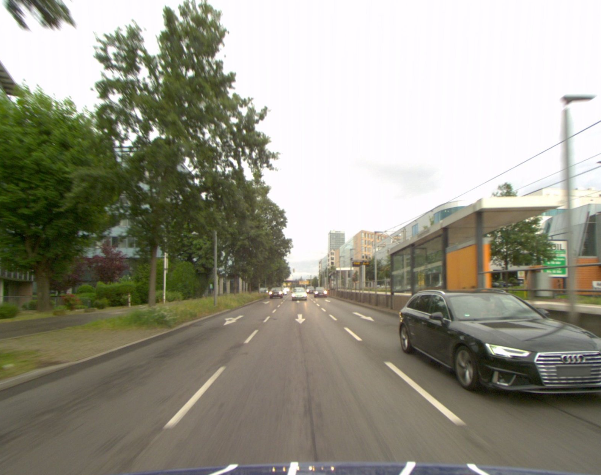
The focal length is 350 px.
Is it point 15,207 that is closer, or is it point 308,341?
point 308,341

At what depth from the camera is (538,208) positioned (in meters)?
10.1

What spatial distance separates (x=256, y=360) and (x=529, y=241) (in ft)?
139

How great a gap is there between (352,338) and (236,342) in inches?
143

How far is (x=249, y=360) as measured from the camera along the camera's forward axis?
25.3ft

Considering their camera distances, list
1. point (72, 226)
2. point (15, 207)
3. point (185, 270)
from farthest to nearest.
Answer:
point (185, 270) > point (72, 226) > point (15, 207)

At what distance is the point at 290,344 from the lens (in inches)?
384

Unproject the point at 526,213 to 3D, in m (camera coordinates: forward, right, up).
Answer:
(10.59, 6.68, 0.64)

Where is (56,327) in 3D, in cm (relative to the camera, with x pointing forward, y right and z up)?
(1288, -948, -350)

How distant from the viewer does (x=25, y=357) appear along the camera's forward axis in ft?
25.0

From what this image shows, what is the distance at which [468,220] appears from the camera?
11238mm

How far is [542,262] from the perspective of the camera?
4242 cm

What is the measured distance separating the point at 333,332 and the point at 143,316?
7593 millimetres

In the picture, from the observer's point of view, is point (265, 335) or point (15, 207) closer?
point (265, 335)

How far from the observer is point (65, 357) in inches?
315

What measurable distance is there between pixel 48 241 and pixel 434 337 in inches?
822

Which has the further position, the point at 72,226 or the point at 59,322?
the point at 72,226

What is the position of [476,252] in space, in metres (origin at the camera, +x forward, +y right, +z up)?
(10.55, 5.30, -0.50)

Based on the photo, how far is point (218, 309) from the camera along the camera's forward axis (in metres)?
21.6

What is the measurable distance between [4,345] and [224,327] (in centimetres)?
726

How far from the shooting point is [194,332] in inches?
514

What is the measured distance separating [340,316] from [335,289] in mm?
31658

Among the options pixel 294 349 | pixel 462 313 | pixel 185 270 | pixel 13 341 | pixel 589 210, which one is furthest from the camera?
pixel 589 210
